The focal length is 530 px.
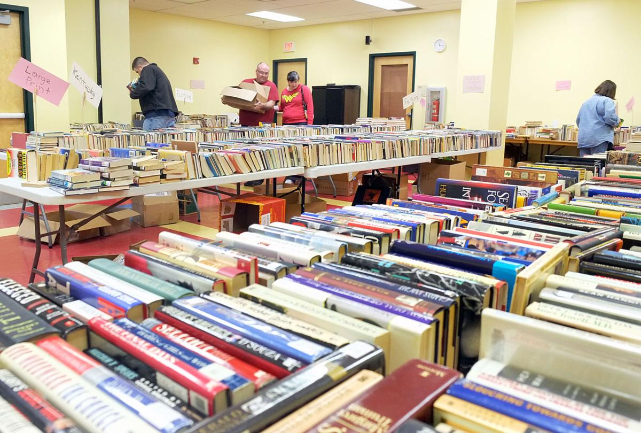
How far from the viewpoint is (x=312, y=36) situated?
39.1ft

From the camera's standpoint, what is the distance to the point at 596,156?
4418mm

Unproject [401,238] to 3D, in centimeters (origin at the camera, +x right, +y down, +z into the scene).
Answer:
(23, 6, 148)

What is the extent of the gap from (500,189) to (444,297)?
1614 mm

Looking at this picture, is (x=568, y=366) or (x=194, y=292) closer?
(x=568, y=366)

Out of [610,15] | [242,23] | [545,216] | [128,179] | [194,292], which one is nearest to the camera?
[194,292]

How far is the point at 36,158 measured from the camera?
3.22 meters

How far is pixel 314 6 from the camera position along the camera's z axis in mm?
9570

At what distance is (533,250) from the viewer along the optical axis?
129 centimetres

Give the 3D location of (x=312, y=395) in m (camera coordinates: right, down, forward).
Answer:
(-0.01, 0.24, 0.70)

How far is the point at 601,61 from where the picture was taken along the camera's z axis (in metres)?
8.60

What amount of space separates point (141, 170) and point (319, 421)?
2.85m

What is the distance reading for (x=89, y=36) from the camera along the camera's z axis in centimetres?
743

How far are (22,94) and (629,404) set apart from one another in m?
6.97

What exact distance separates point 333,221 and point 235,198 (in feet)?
8.54

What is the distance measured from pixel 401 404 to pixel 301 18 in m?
11.1

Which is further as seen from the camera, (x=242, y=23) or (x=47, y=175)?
(x=242, y=23)

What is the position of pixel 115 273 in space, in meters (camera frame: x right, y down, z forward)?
(-0.45, 0.13, 1.15)

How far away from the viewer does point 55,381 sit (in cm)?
72

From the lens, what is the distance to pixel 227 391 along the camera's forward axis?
70 centimetres

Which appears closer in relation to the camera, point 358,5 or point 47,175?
point 47,175

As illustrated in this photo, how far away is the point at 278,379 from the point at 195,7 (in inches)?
404

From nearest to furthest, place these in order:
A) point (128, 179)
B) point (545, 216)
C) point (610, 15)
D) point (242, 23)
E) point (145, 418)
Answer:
point (145, 418)
point (545, 216)
point (128, 179)
point (610, 15)
point (242, 23)
